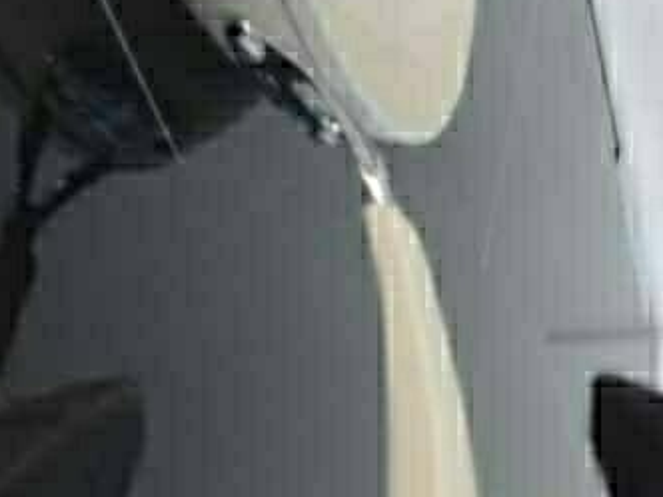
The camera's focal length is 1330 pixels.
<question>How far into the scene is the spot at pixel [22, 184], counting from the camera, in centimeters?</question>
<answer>22.6</answer>
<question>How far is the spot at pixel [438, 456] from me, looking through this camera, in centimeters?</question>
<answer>24.4</answer>
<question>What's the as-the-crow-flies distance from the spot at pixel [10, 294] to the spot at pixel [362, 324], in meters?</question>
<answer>0.171</answer>
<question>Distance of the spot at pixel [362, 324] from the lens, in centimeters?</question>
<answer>37.8</answer>
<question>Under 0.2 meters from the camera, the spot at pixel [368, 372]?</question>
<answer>No</answer>
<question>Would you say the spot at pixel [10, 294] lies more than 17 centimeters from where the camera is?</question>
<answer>Yes</answer>
